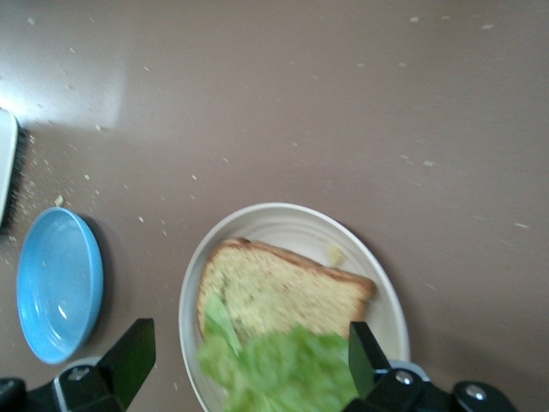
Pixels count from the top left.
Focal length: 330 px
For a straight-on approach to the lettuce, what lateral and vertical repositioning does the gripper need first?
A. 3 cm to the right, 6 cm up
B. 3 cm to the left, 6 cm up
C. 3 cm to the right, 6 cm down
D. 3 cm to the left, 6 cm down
C
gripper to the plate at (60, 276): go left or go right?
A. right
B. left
B
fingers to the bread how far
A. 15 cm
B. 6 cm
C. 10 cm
C
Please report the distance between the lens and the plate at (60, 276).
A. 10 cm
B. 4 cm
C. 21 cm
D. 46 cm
D
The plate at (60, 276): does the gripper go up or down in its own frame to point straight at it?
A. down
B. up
A
